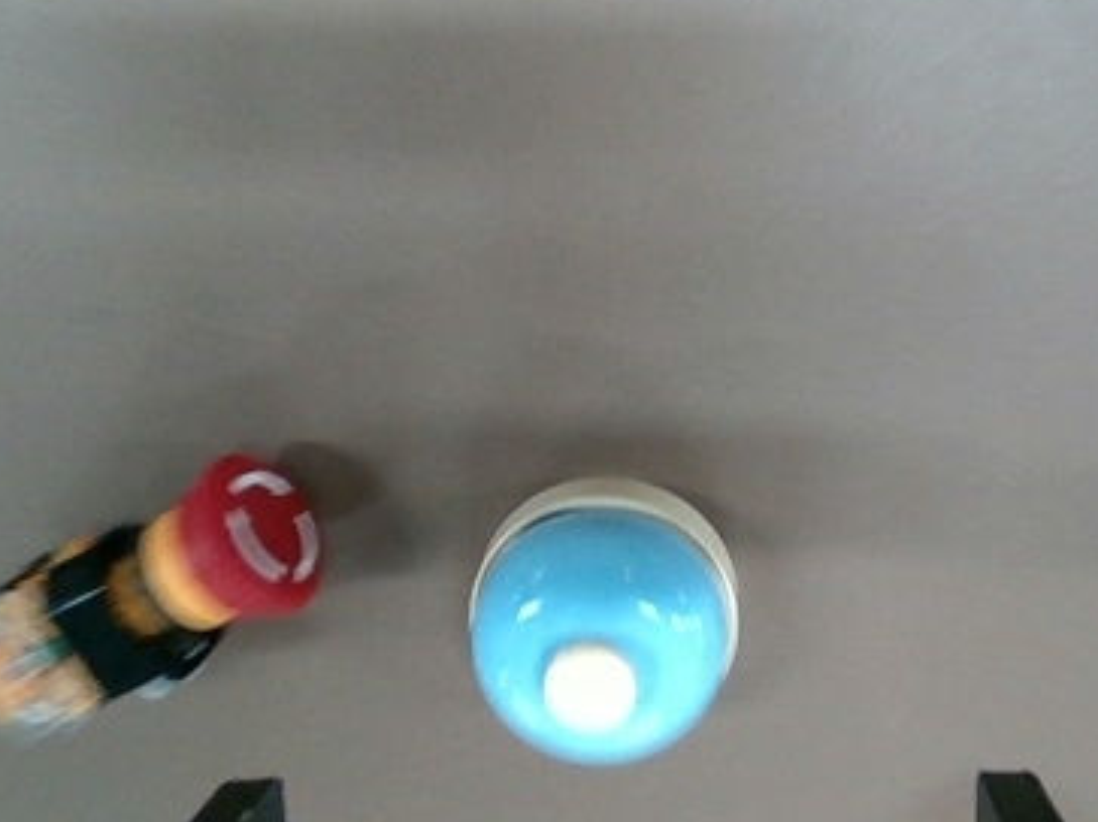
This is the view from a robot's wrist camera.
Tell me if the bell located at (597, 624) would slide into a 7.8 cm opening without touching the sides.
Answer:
Yes
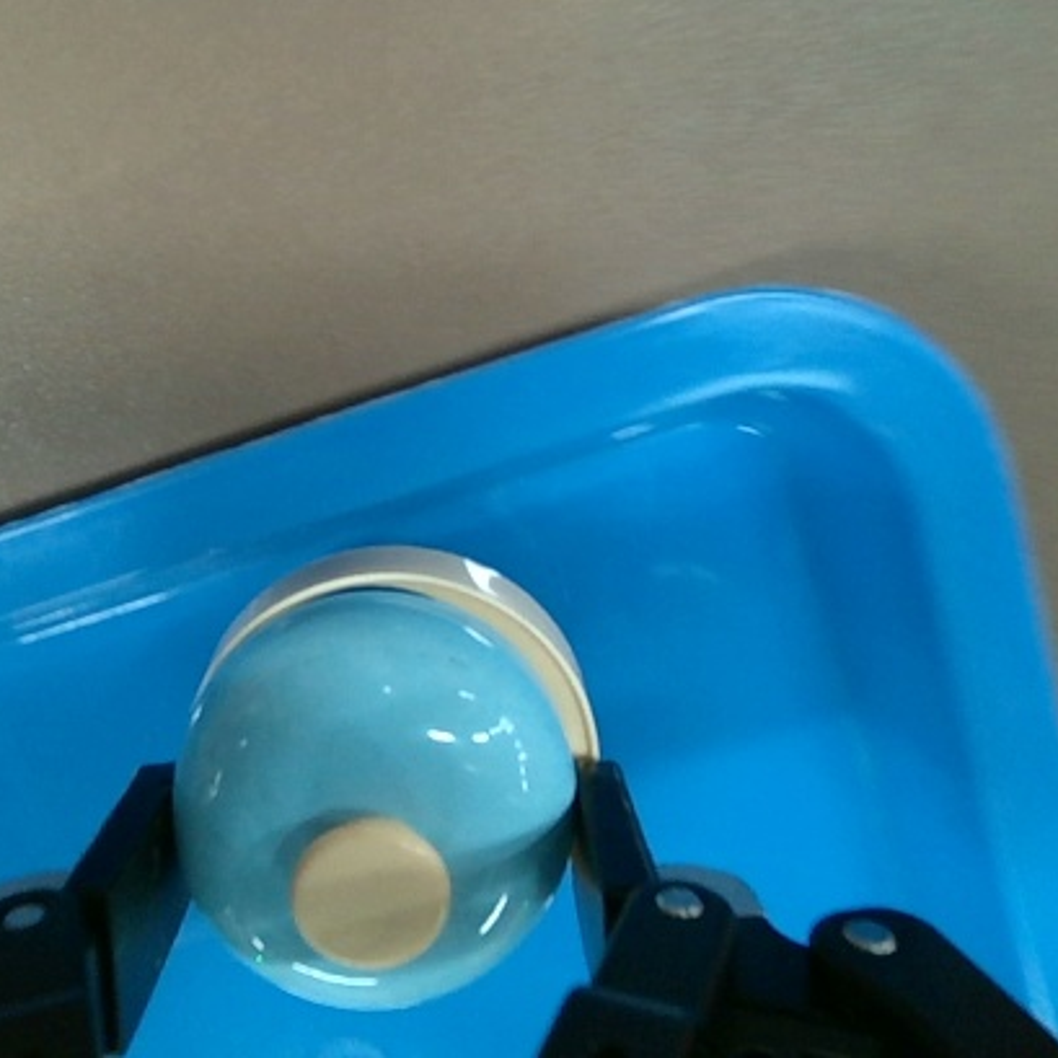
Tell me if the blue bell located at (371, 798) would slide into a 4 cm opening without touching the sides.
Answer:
No
